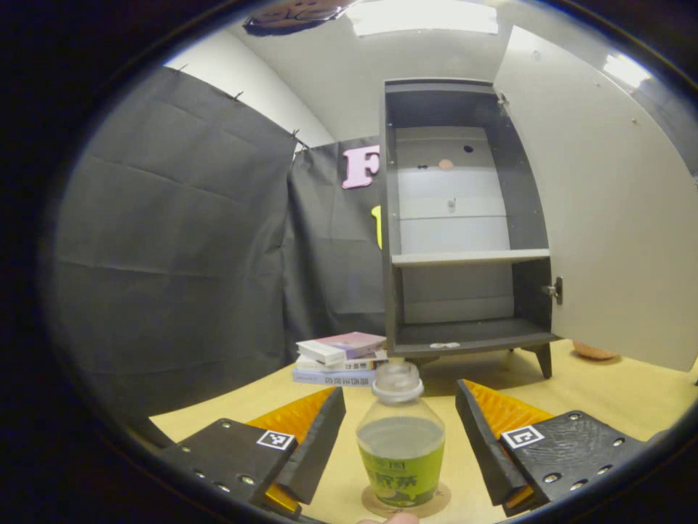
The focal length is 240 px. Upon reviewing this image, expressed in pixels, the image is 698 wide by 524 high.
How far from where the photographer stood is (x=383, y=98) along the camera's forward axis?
557 millimetres

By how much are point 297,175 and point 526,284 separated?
138.5cm

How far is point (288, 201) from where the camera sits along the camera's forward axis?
1.287 meters

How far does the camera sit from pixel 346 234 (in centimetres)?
118.2

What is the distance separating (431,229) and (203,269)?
89.1 cm

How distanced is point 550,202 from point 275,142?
1.599 meters

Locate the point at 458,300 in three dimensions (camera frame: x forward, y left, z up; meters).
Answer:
(0.615, -0.316, -0.128)

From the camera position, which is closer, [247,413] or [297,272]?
[247,413]

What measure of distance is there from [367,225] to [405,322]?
672 millimetres

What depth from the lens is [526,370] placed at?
1.256 ft

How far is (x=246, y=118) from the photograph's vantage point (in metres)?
1.040

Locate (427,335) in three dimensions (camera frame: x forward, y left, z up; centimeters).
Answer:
(50.6, -18.1, -20.2)

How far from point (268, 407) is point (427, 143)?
103.5 centimetres

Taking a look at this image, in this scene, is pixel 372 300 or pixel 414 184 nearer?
pixel 414 184

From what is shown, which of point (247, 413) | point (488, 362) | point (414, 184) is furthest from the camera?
point (414, 184)

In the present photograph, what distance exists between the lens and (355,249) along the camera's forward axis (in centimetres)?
114.5

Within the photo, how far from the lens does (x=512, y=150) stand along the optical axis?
0.472 m

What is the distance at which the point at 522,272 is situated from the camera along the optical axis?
0.498 m

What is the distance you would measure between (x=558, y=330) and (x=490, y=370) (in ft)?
0.762

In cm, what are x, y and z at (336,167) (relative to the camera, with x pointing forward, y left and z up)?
(136.6, 10.3, 67.7)

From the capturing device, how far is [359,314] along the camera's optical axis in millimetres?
1057

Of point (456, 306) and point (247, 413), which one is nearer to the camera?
point (247, 413)

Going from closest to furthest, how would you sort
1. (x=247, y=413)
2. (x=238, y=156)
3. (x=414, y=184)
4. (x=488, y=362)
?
(x=247, y=413)
(x=488, y=362)
(x=414, y=184)
(x=238, y=156)
